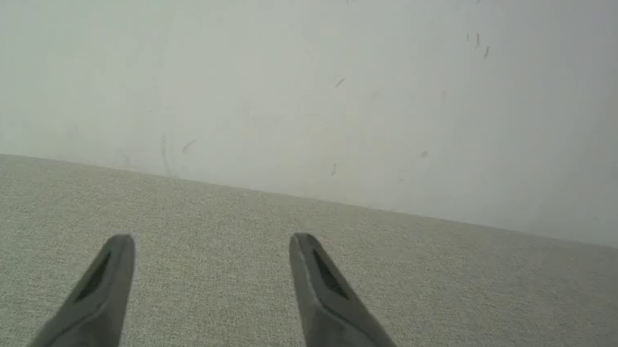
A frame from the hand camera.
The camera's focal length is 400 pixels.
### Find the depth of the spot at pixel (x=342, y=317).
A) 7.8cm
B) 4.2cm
A

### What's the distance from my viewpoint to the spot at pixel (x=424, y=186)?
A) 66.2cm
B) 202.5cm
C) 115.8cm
A

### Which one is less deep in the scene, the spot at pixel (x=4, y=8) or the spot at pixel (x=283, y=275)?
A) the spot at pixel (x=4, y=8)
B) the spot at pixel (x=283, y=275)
B

